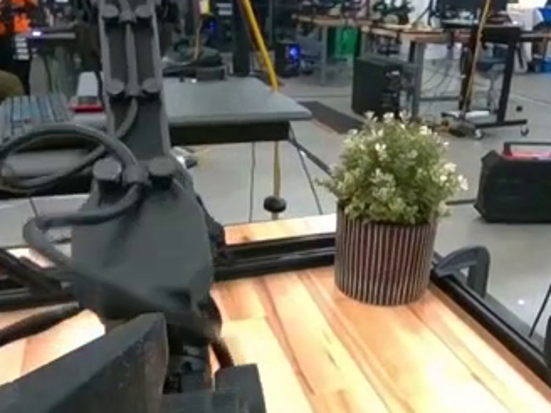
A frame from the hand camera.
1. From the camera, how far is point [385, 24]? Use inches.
Roughly 191.9 in.
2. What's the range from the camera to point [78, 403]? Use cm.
Roughly 7.5 cm.
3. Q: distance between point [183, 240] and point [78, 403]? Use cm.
Roughly 17.1 cm.
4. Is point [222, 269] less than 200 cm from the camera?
Yes.
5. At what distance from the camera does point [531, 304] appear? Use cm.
Roughly 223.6 cm.
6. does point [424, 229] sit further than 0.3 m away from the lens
Yes.
